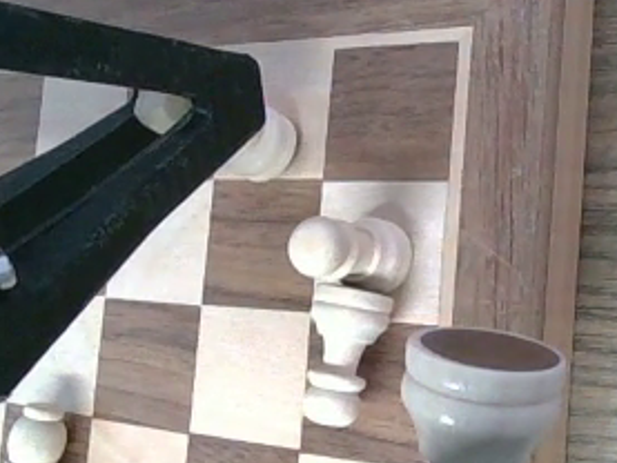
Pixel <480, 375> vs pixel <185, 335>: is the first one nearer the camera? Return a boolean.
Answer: true
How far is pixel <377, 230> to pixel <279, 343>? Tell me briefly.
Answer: 3.8 cm or so.
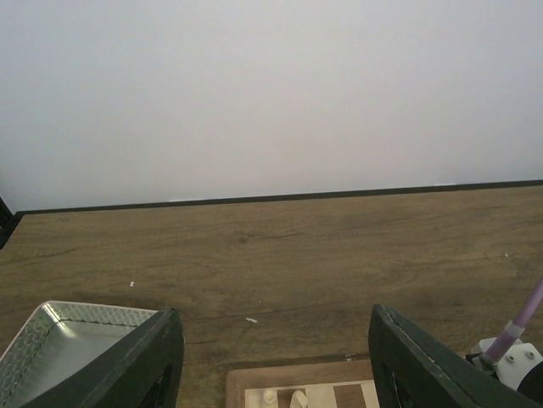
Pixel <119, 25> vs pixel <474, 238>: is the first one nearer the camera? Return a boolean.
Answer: true
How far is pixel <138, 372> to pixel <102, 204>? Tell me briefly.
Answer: 63.7 cm or so.
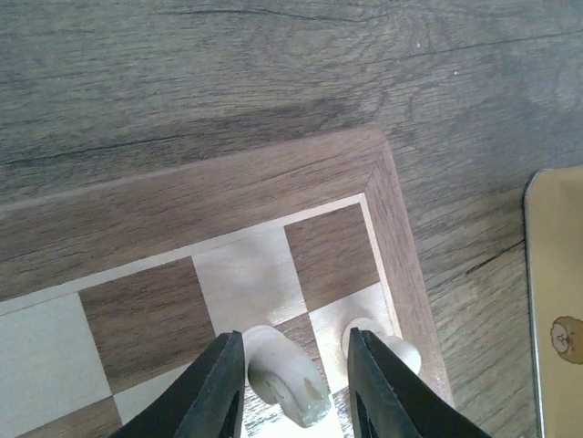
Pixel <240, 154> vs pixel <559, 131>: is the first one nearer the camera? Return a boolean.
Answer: true
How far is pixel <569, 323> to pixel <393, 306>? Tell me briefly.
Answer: 12.0 cm or so.
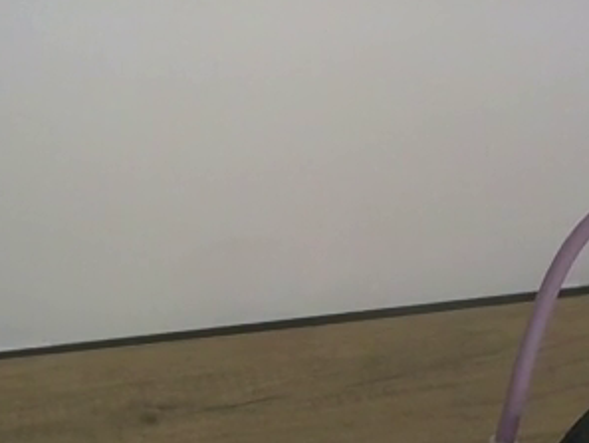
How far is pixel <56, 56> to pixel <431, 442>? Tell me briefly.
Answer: 38.8 cm or so.
